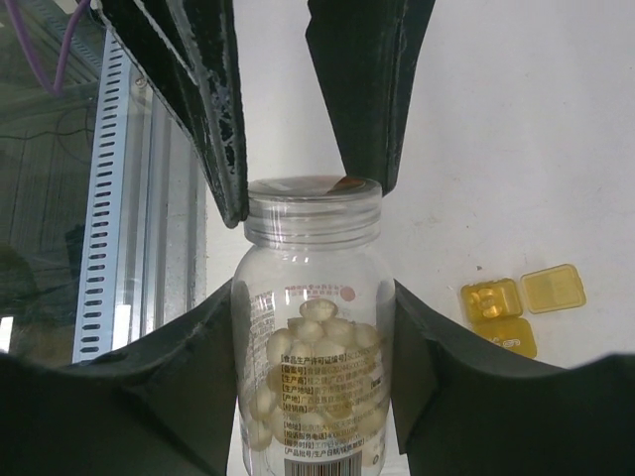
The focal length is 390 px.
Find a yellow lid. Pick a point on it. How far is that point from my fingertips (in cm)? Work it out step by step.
Where the fingertips would meet: pixel (315, 286), depth ~ 14.9 cm
Yellow lid: pixel (554, 288), depth ~ 25.8 cm
Ahead = object depth - fingertip depth = 25.8 - 14.9 = 10.9 cm
Right of the fingertips ~ 16.0 cm
Down from the fingertips ~ 1.4 cm
Total distance = sqrt(ahead**2 + right**2 + down**2) = sqrt(10.9**2 + 16.0**2 + 1.4**2) = 19.4 cm
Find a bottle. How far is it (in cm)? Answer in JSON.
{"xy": [314, 288], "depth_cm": 10.1}
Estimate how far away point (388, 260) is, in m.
0.32
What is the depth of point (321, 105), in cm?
36.8
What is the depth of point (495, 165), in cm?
32.9
